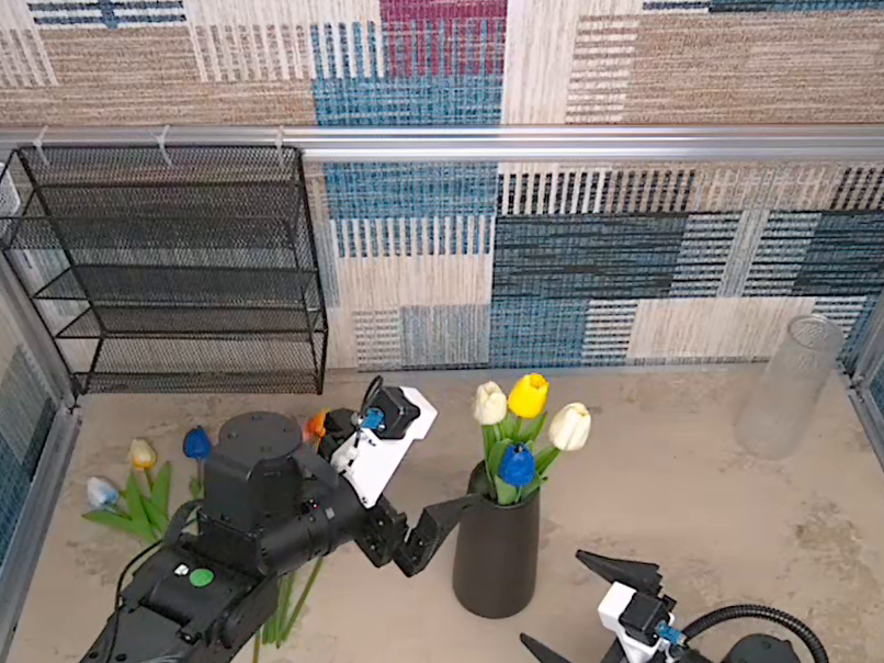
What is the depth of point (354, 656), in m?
0.957
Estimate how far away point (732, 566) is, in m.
1.031
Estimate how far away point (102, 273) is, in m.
1.125
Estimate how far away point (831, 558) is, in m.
1.042
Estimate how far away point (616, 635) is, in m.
0.679
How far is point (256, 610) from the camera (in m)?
0.563
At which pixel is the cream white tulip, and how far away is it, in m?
(570, 428), 0.760 m
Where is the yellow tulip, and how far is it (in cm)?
(529, 395), 78.9 cm
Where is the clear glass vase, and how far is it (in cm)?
(783, 399), 106.0 cm
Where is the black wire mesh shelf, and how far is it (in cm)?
(159, 268), 112.8 cm
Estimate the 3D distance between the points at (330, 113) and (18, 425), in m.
0.601
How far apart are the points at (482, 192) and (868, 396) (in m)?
0.693
